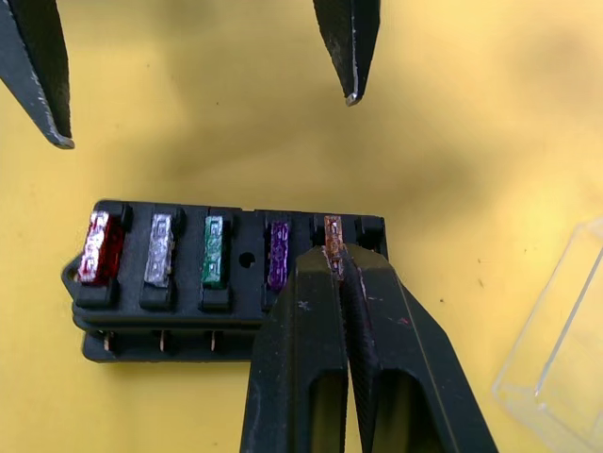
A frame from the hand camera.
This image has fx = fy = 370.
Operator: Relative to the purple fuse at (279, 231), is the black fuse box at (133, 321) on the left or the right in the image?
Robot: Left.
Operator: Should the red fuse at (99, 264) go left or right if it is to be horizontally centred in this photo?
Robot: Right.
Operator: Moving the green fuse at (212, 276) toward the red fuse at (99, 264): is that a move to the left or to the right in this view?
Robot: Left.
Operator: Relative to the black fuse box at (133, 321), is the purple fuse at (279, 231) up or down in the image?
Robot: Up.
